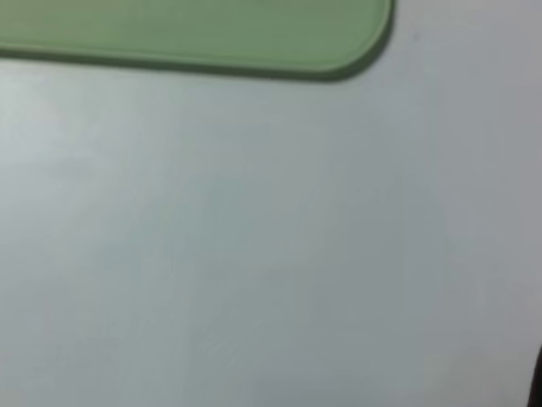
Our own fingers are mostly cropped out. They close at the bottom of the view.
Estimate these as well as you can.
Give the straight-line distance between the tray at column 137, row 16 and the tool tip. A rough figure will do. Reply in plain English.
The tray at column 137, row 16 sits 29 cm from the gripper's fingertips.

